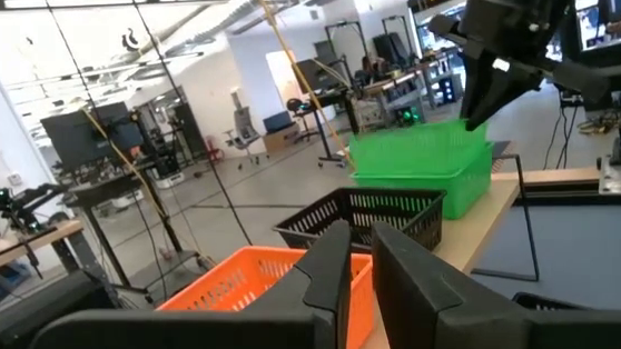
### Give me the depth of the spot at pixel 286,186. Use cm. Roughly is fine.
Roughly 424 cm

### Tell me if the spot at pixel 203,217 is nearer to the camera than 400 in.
Yep

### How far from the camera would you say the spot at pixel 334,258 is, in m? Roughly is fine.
Roughly 0.08 m

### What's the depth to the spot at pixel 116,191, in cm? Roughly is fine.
Roughly 272 cm

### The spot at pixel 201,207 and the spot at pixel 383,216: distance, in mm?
Roughly 4211 mm

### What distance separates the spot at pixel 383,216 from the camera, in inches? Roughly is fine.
Roughly 16 in

